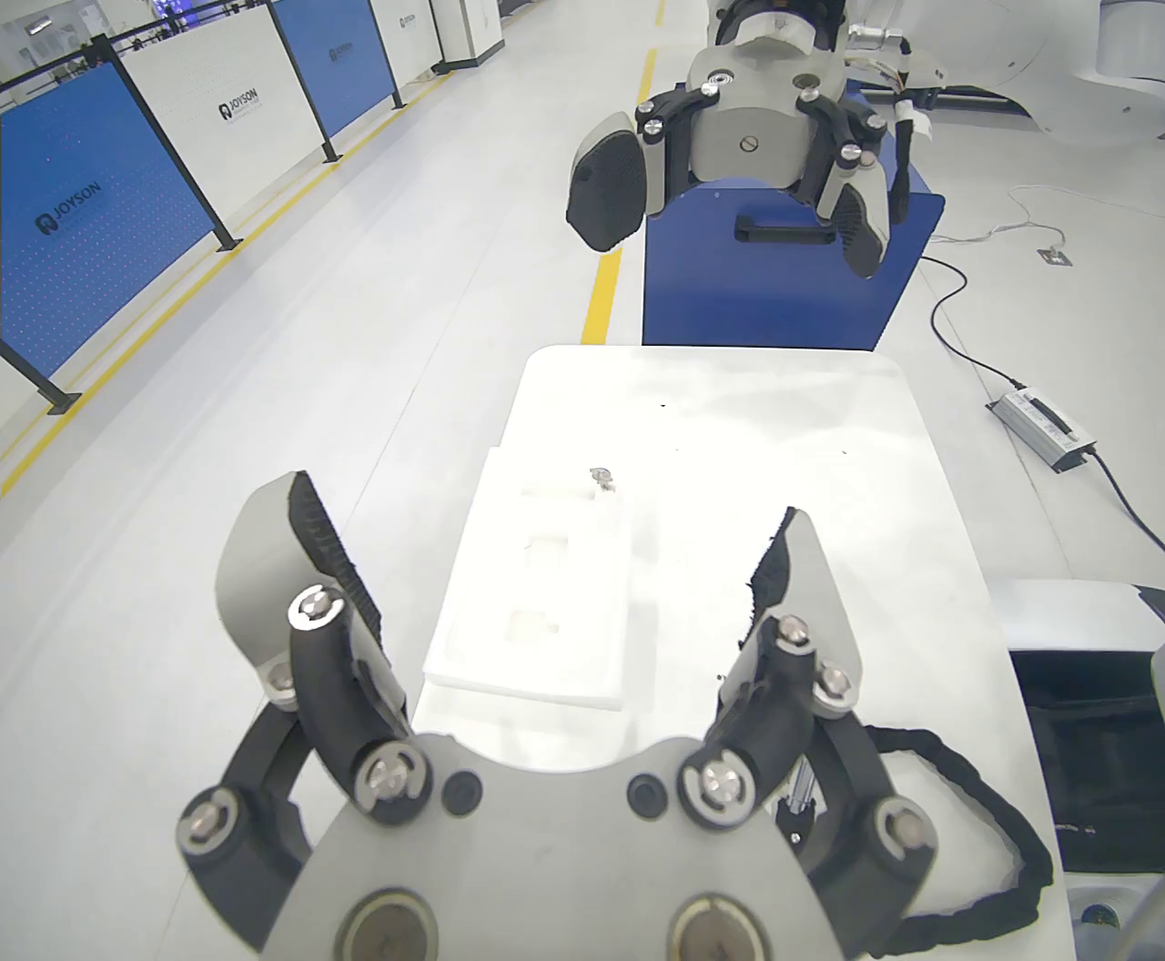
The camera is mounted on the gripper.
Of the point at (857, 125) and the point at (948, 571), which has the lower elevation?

the point at (948, 571)

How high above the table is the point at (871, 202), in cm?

38.4 cm

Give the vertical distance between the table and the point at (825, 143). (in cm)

40.4 cm

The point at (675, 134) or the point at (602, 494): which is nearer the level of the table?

the point at (602, 494)

